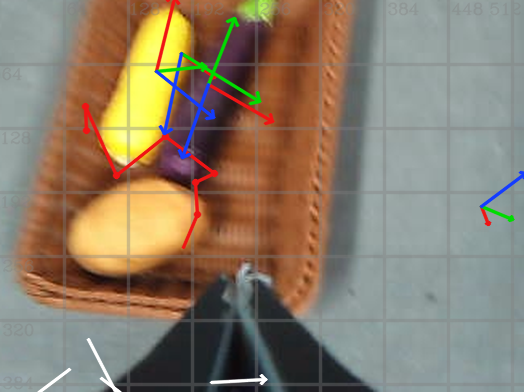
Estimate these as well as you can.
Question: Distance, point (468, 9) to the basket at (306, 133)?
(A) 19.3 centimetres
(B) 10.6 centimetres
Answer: (A)

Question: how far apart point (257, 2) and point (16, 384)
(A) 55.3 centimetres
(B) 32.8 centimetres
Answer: (B)

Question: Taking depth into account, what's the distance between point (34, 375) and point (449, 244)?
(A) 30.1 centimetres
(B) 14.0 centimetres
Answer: (A)

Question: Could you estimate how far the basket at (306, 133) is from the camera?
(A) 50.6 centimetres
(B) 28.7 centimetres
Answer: (A)

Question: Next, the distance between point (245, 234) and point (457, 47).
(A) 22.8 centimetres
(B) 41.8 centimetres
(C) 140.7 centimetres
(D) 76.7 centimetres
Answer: (A)

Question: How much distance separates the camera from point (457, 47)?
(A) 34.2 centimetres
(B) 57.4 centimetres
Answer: (B)

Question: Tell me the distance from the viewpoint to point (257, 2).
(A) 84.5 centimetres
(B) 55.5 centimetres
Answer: (B)

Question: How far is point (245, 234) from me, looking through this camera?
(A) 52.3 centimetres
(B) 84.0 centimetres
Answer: (A)

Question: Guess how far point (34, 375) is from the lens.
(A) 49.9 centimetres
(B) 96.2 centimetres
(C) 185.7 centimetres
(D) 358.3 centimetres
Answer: (A)

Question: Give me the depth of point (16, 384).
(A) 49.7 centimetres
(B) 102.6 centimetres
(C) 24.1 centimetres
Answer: (A)

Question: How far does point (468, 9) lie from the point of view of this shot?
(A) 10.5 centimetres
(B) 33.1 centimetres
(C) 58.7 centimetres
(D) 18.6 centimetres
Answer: (C)

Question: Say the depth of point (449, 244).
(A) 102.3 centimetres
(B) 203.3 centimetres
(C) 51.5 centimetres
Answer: (C)

